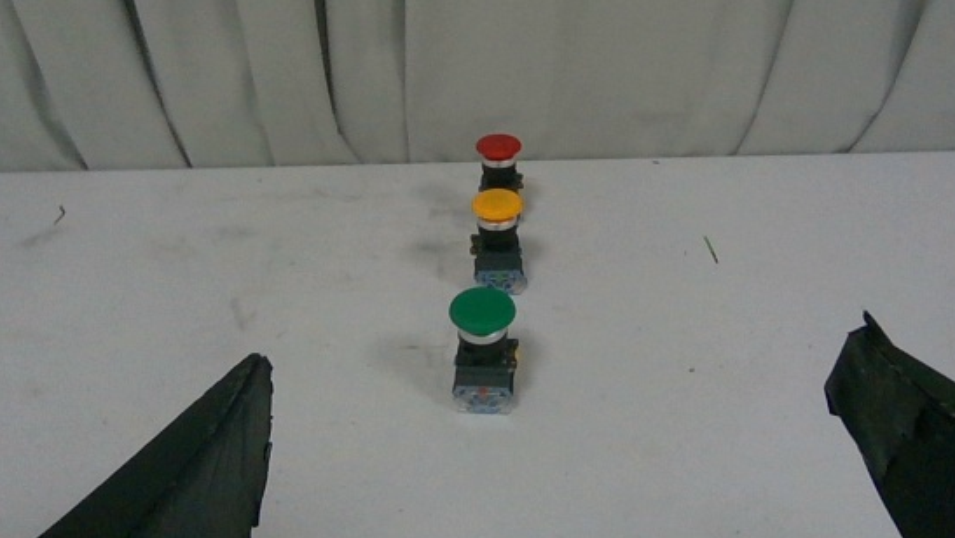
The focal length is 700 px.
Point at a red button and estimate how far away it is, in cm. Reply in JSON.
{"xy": [496, 147], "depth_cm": 57.5}
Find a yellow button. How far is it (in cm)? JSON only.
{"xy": [496, 205], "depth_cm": 49.2}
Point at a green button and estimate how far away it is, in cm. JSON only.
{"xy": [480, 310], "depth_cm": 39.6}
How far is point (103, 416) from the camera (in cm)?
43.3
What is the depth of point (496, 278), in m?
0.517
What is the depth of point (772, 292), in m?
0.519
